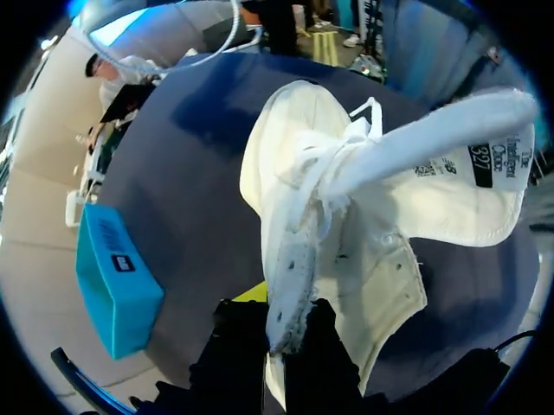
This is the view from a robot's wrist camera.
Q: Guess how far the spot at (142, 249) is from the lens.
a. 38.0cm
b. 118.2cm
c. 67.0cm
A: a
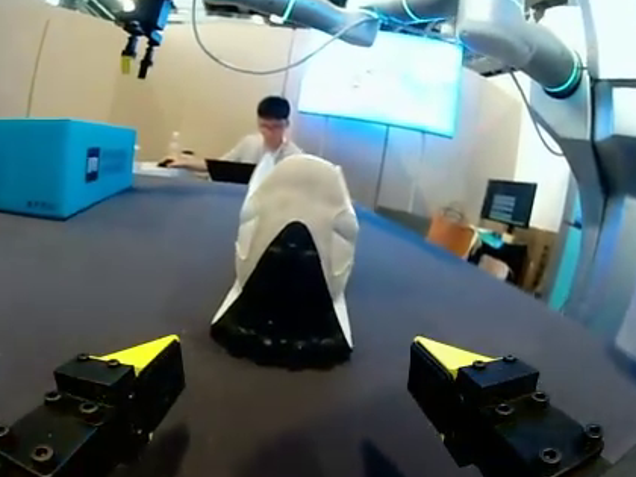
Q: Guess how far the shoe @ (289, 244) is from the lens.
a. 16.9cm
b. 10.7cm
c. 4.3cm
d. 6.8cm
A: a
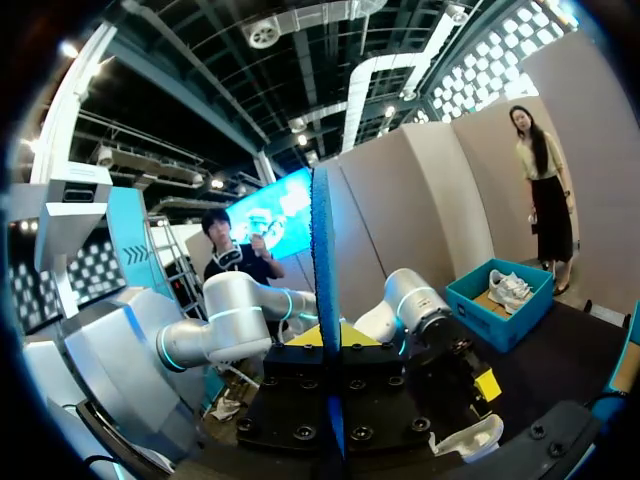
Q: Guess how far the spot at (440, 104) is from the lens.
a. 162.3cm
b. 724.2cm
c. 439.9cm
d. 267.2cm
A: c
